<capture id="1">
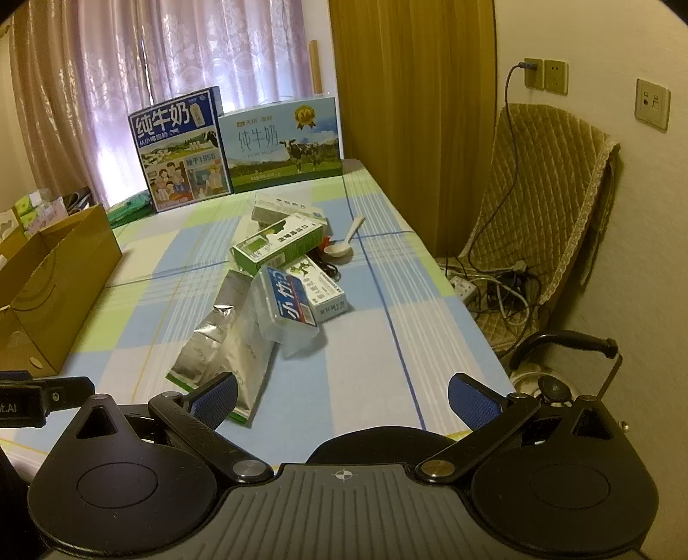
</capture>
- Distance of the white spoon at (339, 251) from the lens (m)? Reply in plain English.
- About 0.462 m.
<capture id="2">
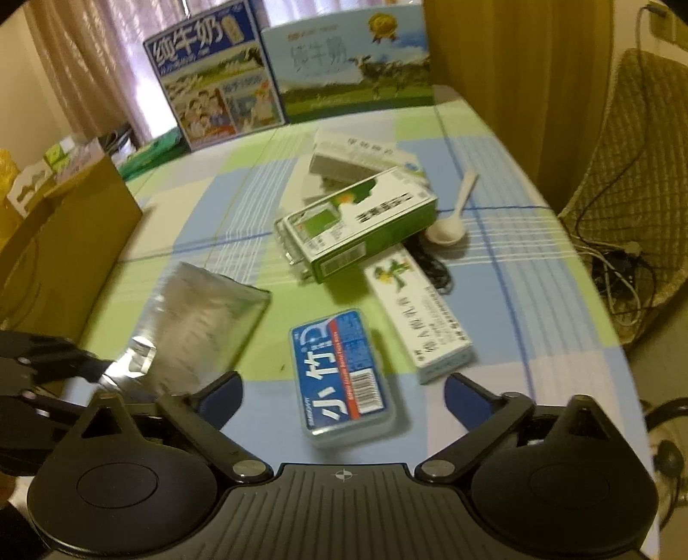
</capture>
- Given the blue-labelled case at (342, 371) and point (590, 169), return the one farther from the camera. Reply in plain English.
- Point (590, 169) is the farther one.
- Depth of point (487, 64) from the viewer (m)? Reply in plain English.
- 0.520 m.
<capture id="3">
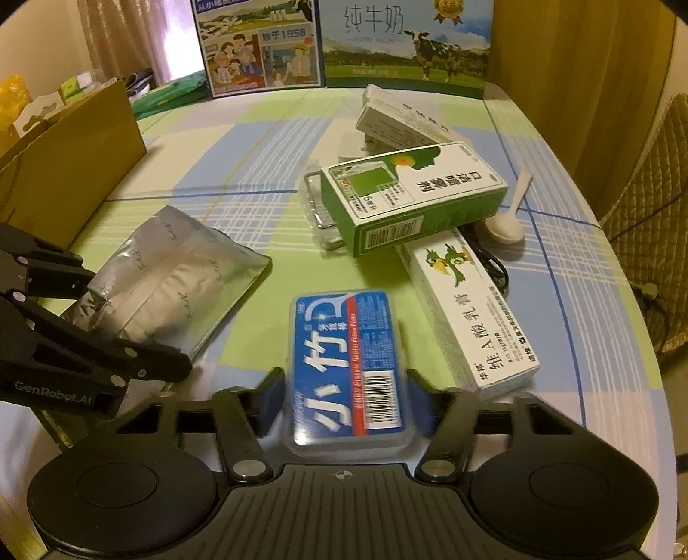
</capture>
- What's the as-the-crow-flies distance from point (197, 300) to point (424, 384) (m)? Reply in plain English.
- Around 0.139 m, point to point.
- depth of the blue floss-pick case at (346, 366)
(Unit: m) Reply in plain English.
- The depth is 0.131 m.
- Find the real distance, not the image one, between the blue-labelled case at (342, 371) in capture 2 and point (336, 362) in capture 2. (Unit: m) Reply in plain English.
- It's about 0.008 m.
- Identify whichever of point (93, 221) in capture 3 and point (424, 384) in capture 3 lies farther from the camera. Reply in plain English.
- Point (93, 221) in capture 3 sits farther back.
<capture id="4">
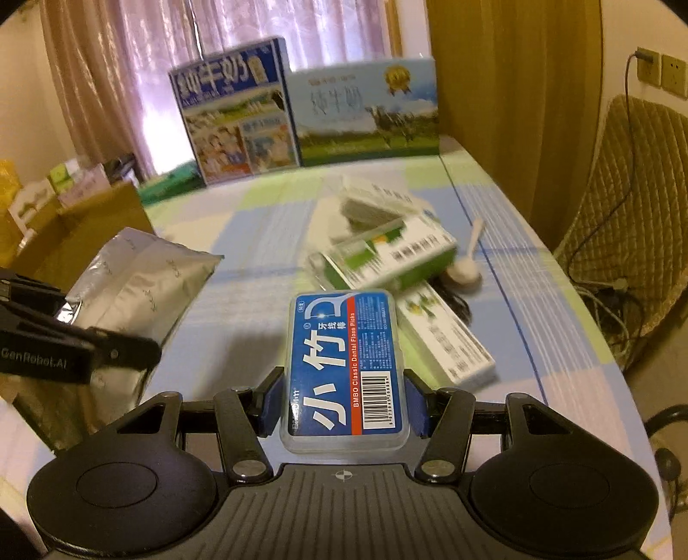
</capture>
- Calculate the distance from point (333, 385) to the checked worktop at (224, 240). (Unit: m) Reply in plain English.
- Close to 0.397 m.
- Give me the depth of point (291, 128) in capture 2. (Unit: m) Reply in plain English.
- Roughly 0.534 m.
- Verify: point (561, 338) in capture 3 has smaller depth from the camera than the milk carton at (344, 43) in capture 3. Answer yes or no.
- yes
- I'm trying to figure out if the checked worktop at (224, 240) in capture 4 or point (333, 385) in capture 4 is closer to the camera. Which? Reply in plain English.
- The closer one is point (333, 385) in capture 4.
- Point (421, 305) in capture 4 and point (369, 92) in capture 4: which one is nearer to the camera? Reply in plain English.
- point (421, 305) in capture 4
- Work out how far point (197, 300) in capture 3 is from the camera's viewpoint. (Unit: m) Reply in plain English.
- Close to 0.181 m.
